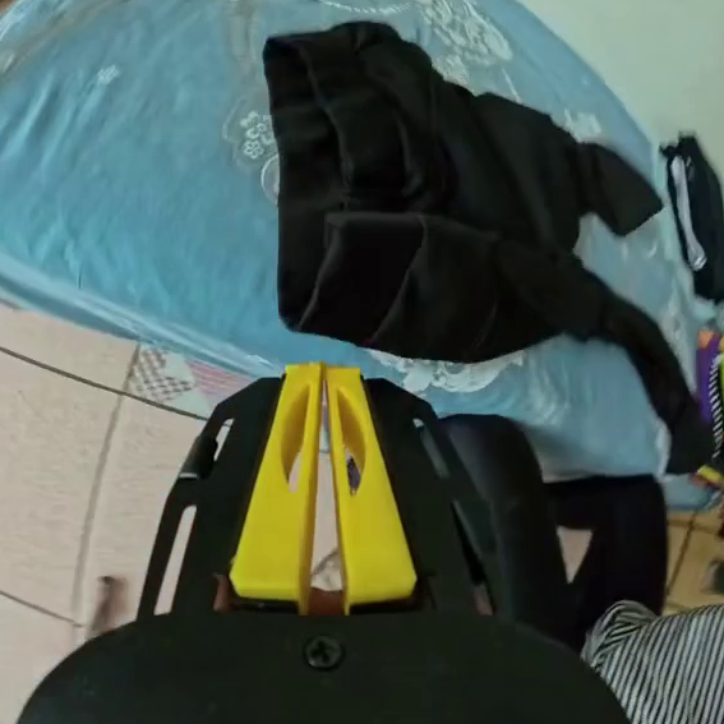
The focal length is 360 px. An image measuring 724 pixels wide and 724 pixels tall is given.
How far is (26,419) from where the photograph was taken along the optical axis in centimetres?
60.1

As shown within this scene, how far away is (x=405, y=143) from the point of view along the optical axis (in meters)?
0.338

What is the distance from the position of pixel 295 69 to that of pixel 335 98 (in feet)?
0.209

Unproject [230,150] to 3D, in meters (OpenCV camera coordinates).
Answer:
(-0.122, -0.206, 0.297)

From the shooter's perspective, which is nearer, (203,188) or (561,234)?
(203,188)

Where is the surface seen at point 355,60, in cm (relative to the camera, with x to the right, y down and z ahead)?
(0.2, -35.0, 33.3)

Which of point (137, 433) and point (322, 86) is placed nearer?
point (322, 86)

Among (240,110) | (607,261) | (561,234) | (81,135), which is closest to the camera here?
(81,135)

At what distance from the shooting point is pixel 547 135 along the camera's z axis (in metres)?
0.493

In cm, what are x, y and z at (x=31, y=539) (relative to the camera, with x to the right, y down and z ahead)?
(-82.5, 44.3, 58.0)

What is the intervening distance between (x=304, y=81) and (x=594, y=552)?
961mm

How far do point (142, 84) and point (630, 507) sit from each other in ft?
3.536

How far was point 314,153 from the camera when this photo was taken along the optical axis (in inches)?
12.29

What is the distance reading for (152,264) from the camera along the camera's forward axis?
268 mm

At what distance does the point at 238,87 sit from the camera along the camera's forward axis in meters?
0.304

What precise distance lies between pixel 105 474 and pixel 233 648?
89.5cm

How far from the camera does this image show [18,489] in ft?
1.896

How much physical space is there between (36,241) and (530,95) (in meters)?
0.800

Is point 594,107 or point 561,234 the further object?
point 594,107

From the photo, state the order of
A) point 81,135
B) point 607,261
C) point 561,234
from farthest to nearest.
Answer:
point 607,261 → point 561,234 → point 81,135

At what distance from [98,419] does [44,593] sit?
0.542 metres

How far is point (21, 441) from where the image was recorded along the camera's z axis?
591 mm

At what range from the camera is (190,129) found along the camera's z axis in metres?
0.280
